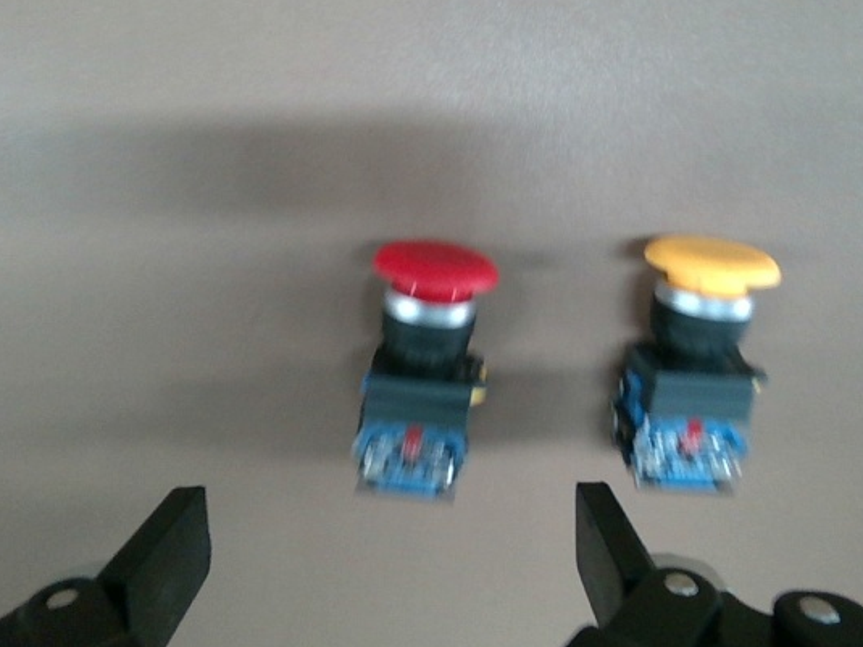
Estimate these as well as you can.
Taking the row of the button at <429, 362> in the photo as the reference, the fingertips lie below it.
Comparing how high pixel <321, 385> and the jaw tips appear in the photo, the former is higher.
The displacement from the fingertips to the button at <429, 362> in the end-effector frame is 1 cm to the right, 3 cm up and 3 cm forward.
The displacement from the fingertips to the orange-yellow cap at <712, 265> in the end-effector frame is 9 cm to the right, 6 cm up and 2 cm forward.
